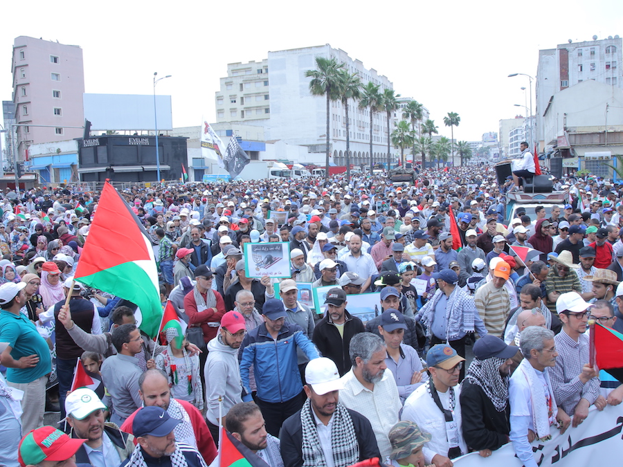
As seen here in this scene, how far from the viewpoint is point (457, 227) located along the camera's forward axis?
10.2 metres

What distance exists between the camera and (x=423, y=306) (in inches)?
252

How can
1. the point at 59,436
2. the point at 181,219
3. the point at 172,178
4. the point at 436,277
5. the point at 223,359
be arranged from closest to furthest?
the point at 59,436 < the point at 223,359 < the point at 436,277 < the point at 181,219 < the point at 172,178

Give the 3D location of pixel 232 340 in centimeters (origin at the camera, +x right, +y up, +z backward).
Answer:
(-67, -91, -461)

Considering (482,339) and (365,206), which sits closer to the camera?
(482,339)

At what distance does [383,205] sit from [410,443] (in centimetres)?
1508

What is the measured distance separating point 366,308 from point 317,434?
2.89 metres

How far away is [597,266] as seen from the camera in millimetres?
8336

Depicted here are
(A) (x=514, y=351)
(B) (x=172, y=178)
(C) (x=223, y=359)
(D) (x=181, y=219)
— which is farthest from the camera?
(B) (x=172, y=178)

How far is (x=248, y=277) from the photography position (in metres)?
6.86

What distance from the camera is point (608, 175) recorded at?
4046cm

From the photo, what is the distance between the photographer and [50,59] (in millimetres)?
77063

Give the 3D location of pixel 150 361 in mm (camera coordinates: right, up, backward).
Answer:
(-1392, -1108, -4713)

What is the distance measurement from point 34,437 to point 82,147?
2372 inches

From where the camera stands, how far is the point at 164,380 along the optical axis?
382 centimetres

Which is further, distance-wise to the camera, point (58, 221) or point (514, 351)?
point (58, 221)

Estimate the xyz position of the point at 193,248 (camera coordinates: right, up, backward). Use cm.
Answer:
(-214, -26, -987)

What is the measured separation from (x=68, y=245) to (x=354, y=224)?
5757 mm

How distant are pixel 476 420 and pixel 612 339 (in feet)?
3.82

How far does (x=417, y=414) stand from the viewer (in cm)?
368

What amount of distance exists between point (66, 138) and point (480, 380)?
8587 centimetres

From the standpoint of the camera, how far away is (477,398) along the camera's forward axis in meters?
3.67

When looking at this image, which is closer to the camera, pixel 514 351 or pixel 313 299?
pixel 514 351
